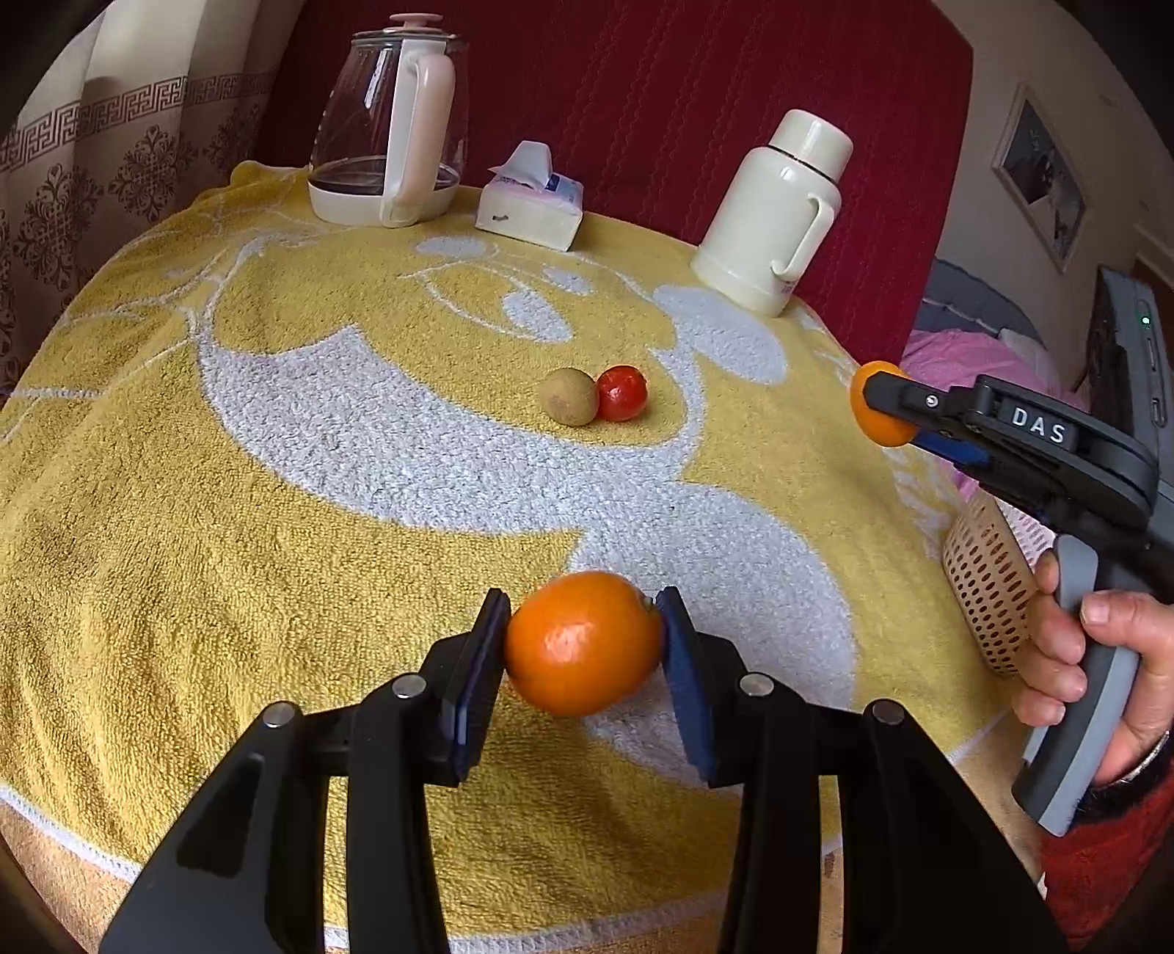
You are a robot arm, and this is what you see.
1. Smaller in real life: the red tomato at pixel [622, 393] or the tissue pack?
The red tomato
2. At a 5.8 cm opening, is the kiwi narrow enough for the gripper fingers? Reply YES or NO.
YES
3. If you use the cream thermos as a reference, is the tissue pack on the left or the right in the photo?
Left
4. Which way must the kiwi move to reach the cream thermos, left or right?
Right
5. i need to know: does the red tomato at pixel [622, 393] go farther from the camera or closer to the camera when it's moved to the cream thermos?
Farther
